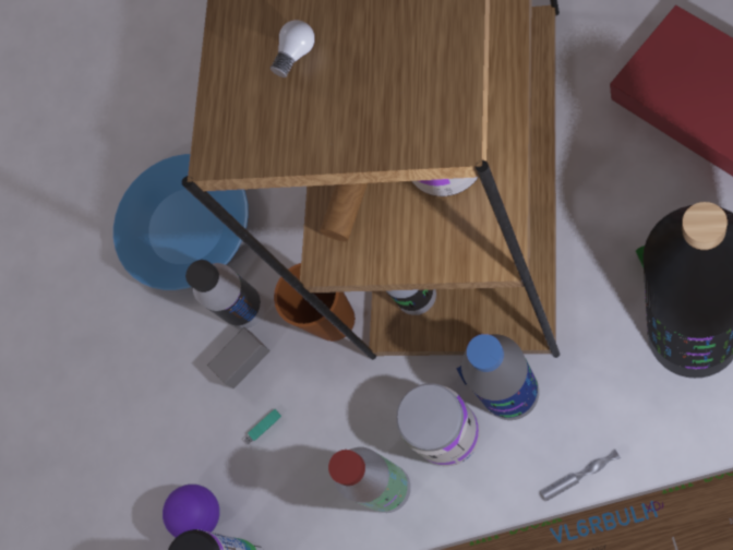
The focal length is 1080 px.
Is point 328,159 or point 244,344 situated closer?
point 328,159

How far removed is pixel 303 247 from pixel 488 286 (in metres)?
0.158

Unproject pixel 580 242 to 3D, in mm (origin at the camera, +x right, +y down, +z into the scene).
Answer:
(219, -33, 1101)

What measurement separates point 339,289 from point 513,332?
0.246m

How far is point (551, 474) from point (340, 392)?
23.0cm

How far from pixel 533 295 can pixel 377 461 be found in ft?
0.715

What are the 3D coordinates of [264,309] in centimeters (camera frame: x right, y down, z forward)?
(-10.9, 3.7, 116.7)

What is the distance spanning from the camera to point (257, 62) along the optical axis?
2.305 feet

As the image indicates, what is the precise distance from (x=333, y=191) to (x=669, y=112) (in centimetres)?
39.0

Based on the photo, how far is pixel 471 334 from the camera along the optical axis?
1.083m

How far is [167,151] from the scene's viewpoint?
126.2 cm

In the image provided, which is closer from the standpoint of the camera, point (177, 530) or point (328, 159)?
point (328, 159)

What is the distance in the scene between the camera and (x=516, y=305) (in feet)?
3.546

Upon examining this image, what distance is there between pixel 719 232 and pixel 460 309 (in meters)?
0.379

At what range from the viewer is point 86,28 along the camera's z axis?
134.7cm

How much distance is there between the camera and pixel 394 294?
1041mm

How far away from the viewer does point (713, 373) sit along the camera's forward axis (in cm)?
102.3

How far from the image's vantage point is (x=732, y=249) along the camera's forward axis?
0.784 metres

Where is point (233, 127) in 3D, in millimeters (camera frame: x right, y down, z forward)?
(-84, -94, 692)

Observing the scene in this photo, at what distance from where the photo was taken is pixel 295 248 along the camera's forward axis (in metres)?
1.182
